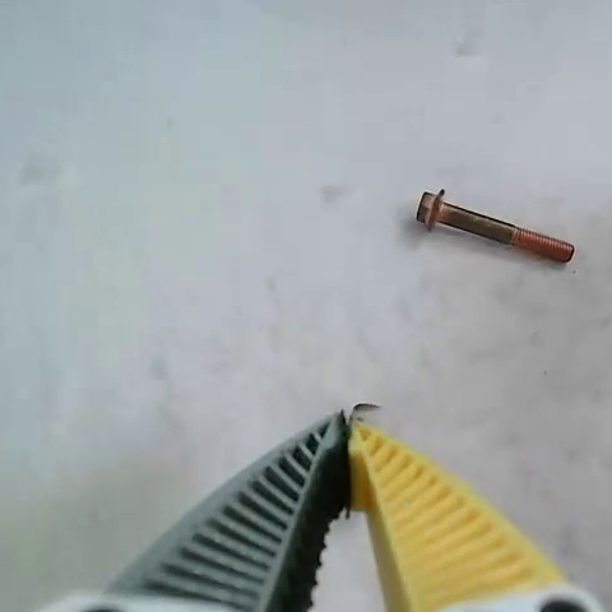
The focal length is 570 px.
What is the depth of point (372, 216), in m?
0.265
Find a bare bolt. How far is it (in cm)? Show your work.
Position in the image: (492, 230)
Endpoints: (418, 204), (574, 247)
Apparent size = √((574 − 418)² + (247 − 204)²) = 162 px
True size ≈ 7.1 cm
Depth = focal length × true size ÷ apparent size = 570 × 7.1 ÷ 162 = 25.0 cm
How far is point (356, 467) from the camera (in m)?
0.117
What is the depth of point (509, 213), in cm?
26.9
